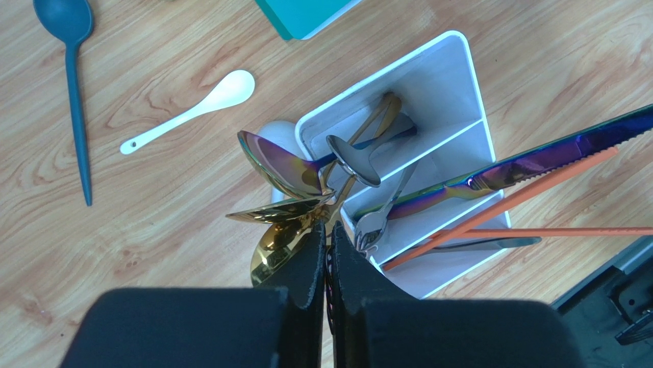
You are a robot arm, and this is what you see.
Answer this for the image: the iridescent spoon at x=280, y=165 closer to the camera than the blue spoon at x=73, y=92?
yes
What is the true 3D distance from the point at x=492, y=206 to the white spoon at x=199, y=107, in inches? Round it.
approx 9 in
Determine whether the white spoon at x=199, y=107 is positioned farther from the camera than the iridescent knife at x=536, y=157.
yes
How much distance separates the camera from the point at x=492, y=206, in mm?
221 mm or so.
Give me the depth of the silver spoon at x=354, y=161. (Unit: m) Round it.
About 0.16 m from the camera.
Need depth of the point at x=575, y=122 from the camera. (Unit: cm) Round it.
It's roughly 31 cm from the lens.
